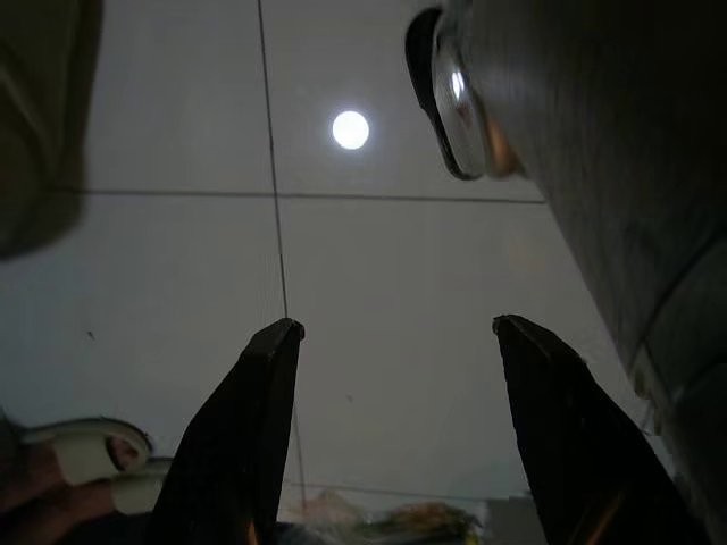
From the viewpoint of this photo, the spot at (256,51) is 577 mm away.
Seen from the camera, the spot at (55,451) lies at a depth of 861 mm.
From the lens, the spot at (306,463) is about 864 mm away.
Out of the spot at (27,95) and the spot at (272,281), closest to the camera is the spot at (27,95).
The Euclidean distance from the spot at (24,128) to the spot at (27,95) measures 34 mm.
